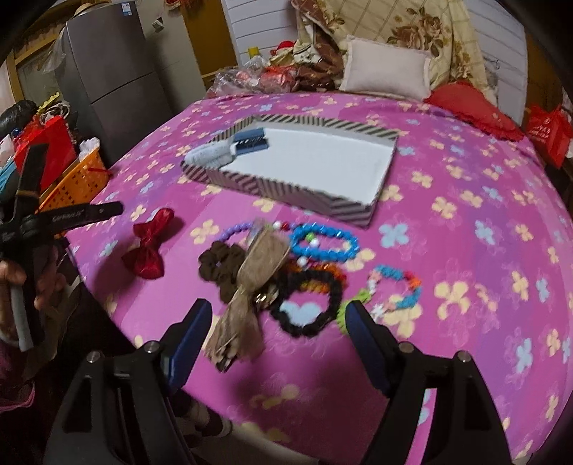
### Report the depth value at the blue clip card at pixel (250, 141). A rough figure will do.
382 mm

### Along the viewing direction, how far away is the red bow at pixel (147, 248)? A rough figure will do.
251 mm

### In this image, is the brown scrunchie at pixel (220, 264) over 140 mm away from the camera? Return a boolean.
True

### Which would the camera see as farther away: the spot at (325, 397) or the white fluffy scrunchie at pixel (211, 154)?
The white fluffy scrunchie at pixel (211, 154)

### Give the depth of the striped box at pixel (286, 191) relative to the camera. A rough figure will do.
254 mm

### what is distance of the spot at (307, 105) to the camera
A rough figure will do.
559 mm

